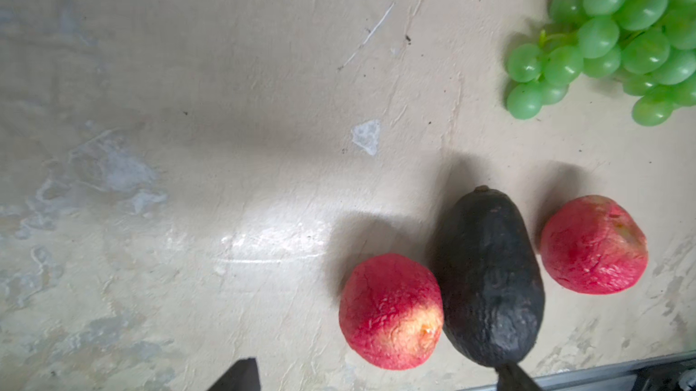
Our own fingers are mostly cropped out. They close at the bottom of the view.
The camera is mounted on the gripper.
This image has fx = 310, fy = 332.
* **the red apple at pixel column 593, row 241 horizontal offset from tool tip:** right by 0.13 m
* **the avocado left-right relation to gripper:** right
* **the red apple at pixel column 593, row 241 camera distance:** 0.18 m
